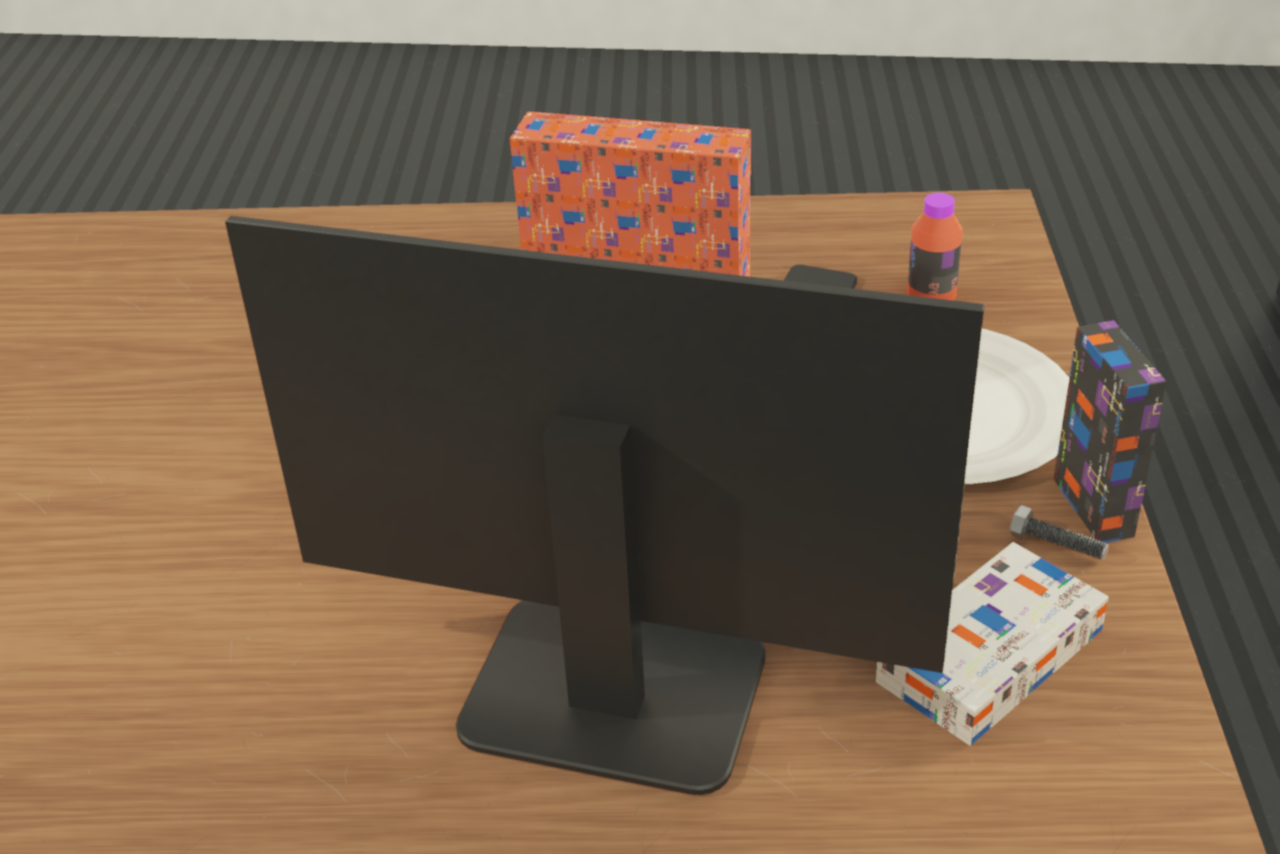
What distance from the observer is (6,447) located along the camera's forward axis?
155.2 cm

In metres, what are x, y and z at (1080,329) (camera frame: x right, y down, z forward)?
(0.374, -0.083, 1.343)

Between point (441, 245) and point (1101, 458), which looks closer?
point (441, 245)

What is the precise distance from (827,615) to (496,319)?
12.66 inches

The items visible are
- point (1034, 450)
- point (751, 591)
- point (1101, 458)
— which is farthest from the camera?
point (1034, 450)

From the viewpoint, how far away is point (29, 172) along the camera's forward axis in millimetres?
3481

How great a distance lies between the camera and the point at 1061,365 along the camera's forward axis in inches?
62.64

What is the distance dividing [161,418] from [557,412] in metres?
0.642

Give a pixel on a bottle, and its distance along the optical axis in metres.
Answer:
(935, 250), 1.642 metres

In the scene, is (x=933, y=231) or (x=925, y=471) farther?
(x=933, y=231)

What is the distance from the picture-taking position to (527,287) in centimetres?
103.7

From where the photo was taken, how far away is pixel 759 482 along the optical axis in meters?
1.083

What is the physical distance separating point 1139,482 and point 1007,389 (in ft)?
0.775

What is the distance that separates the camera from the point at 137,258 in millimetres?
1827

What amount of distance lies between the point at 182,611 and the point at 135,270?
59.0cm

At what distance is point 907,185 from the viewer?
10.772 feet

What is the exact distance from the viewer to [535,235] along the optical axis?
4.750 ft

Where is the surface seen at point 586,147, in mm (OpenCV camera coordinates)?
(-47, -244, 1378)
